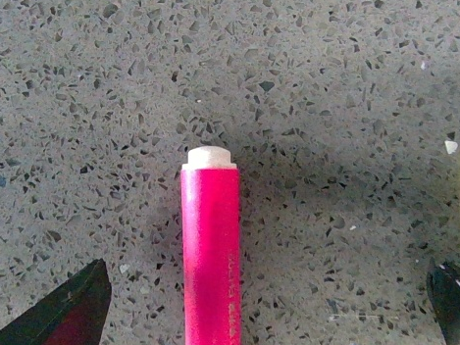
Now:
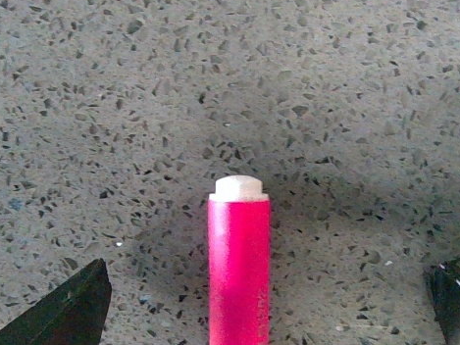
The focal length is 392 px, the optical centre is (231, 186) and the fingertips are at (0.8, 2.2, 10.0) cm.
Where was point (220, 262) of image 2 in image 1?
[191, 228]
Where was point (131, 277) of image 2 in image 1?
[111, 247]
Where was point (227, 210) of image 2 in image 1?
[196, 177]
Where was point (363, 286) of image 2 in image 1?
[329, 250]
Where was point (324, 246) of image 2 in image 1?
[291, 213]
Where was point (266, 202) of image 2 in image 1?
[234, 170]
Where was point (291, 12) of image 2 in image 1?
out of view
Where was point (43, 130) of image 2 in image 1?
[26, 110]
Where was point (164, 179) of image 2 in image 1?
[140, 154]
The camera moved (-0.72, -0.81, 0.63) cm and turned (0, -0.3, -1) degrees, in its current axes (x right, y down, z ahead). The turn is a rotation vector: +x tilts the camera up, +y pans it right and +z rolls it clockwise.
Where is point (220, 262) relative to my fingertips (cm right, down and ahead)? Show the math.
Same point in image 1: (191, 228)
Lens distortion: small
Corrected for the turn = (191, 228) rotated by (0, 0.3, 1) degrees = (192, 227)
Shift in y = 227 − 262 = -35 px
Pixels from centre = 227 − 186 = 41 px
Depth = (focal length × move down − pixels from centre × move ahead) ÷ shift = (392 × (-0.81) − 41 × 0.63) ÷ (-35) = (-317.52 − 25.83) ÷ (-35) = -343.35 ÷ (-35) = 9.8 cm
Right of the camera = (x − centre x) × depth ÷ focal length = (220 − 231) × 9.8 ÷ 392 = -0.3 cm
Down from the camera = (y − centre y) × depth ÷ focal length = (262 − 186) × 9.8 ÷ 392 = 1.9 cm
Offset = (right, down, depth) − fingertips = (-0.3, 1.9, 9.8) − (0.8, 2.2, 10.0) = (-1.1, -0.3, -0.2) cm
Would closing now pinch that exact spot? yes
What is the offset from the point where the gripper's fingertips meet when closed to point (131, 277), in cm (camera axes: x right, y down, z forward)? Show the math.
Same point in image 1: (111, 247)
Lens distortion: small
Corrected for the turn = (111, 247) rotated by (0, 0.3, 1) degrees = (112, 245)
Shift in y = 245 − 277 = -32 px
Pixels from centre = 245 − 186 = 59 px
Depth = (focal length × move down − pixels from centre × move ahead) ÷ shift = (392 × (-0.81) − 59 × 0.63) ÷ (-32) = (-317.52 − 37.17) ÷ (-32) = -354.69 ÷ (-32) = 11.1 cm
Right of the camera = (x − centre x) × depth ÷ focal length = (131 − 231) × 11.1 ÷ 392 = -2.8 cm
Down from the camera = (y − centre y) × depth ÷ focal length = (277 − 186) × 11.1 ÷ 392 = 2.6 cm
Offset = (right, down, depth) − fingertips = (-2.8, 2.6, 11.1) − (0.8, 2.2, 10.0) = (-3.6, 0.4, 1.1) cm
Would closing now pinch that exact spot? maybe
